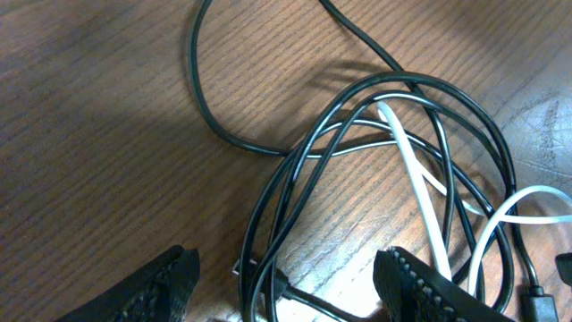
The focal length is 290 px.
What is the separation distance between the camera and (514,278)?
146 mm

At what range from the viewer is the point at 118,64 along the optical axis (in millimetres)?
121

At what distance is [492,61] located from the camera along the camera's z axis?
0.171 m

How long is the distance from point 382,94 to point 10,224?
0.157 m

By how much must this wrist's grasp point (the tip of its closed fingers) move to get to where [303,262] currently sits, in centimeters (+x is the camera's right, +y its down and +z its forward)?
(0.8, 1.1, 3.4)

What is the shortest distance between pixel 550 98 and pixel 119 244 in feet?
0.816

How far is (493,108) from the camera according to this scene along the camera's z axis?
166 millimetres

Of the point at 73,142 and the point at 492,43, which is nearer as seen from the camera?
the point at 73,142

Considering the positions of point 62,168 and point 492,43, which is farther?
point 492,43

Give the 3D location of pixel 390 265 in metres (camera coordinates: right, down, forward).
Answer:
(0.032, 0.032, 0.090)

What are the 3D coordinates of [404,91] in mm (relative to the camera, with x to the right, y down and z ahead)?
(55, -33, 137)

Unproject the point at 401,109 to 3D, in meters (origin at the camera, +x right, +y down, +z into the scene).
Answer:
(0.059, -0.027, 0.151)

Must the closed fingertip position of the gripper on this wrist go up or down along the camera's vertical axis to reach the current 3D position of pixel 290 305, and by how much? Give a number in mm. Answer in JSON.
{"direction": "down", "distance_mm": 29}

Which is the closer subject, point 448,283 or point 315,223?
point 448,283

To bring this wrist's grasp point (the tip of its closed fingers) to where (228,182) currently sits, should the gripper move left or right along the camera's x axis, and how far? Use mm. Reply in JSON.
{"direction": "left", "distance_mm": 25}

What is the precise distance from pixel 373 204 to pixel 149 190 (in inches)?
3.97

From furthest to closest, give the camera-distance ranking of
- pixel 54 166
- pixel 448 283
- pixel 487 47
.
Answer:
pixel 487 47 > pixel 54 166 > pixel 448 283

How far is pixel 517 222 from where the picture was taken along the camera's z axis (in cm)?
14.4

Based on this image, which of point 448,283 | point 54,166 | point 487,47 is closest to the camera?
point 448,283

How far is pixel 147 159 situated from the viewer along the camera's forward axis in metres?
0.119

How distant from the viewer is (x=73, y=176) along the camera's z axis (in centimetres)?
11.2

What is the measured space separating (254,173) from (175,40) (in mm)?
68

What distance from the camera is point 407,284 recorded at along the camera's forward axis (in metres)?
0.078

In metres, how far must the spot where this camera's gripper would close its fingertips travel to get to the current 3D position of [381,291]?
0.035

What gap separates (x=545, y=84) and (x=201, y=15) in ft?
0.674

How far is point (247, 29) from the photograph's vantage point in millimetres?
136
